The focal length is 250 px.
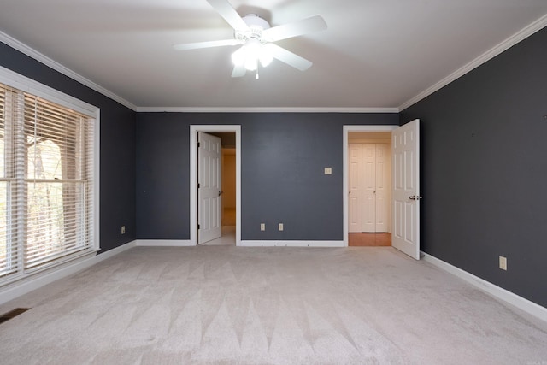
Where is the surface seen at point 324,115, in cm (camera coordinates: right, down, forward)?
(90, -119, 445)

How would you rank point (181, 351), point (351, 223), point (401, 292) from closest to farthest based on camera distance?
point (181, 351) < point (401, 292) < point (351, 223)

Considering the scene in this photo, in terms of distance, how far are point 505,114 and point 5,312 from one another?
484cm

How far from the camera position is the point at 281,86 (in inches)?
134

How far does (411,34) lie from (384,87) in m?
1.26

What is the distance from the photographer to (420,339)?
5.86 ft

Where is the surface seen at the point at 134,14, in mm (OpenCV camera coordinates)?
(-1094, -1326, 1973)

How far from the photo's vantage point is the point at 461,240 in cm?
297

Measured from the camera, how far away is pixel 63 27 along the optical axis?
2156 millimetres

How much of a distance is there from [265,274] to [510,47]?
11.1 ft

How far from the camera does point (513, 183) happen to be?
91.5 inches

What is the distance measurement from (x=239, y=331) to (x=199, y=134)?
11.5 ft

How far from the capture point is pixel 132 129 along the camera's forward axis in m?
4.36

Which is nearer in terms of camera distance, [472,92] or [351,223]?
[472,92]

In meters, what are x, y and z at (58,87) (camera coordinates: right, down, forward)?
(-2.45, -1.08, 2.86)

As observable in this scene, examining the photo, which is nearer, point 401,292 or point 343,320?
point 343,320

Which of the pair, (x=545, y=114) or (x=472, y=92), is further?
(x=472, y=92)

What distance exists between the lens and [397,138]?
4082 millimetres

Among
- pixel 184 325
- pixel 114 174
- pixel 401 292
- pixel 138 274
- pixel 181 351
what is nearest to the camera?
pixel 181 351

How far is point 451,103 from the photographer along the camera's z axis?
3.11 m

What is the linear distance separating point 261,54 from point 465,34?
1.84 m

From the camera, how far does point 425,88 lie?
11.5ft

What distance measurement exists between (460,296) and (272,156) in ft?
10.4
